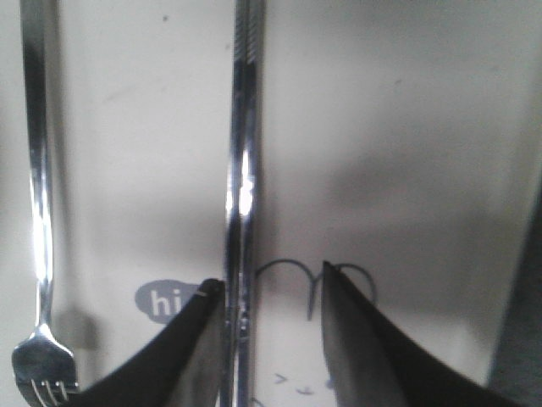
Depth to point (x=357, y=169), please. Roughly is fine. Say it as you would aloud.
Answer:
Fourteen centimetres
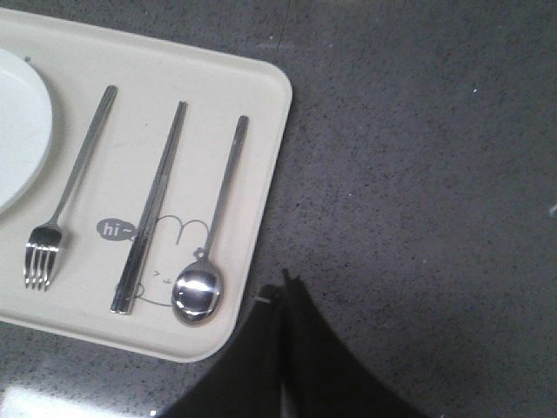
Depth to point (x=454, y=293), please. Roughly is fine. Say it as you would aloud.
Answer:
Thirty-four centimetres
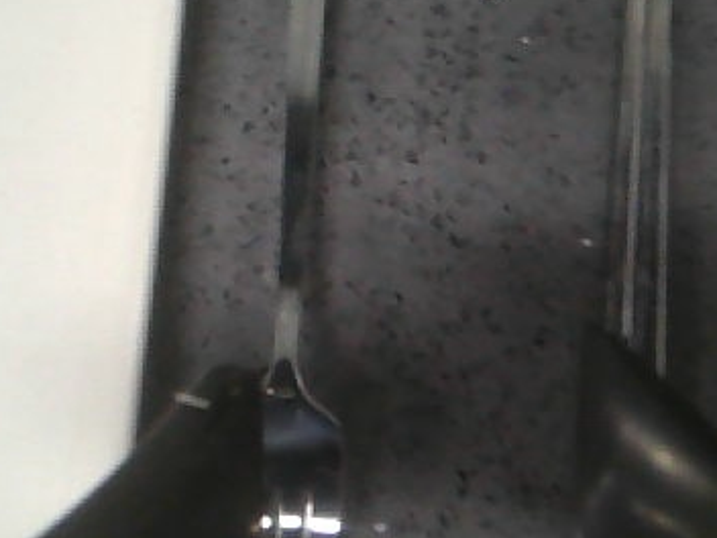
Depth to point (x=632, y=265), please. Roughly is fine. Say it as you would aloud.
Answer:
Twenty centimetres
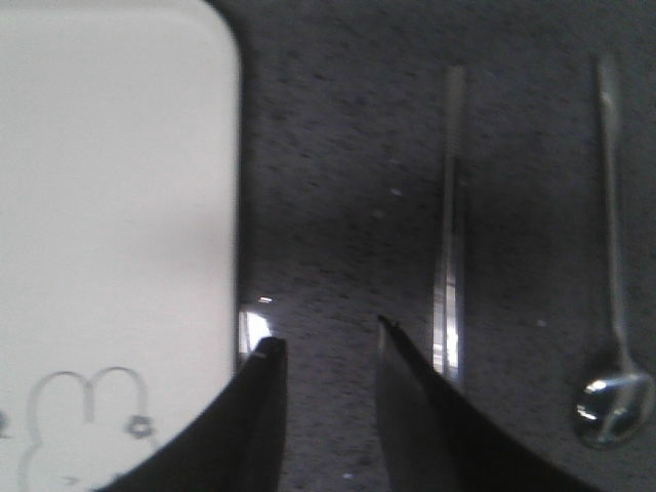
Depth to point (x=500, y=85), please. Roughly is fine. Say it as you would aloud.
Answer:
Twenty-two centimetres
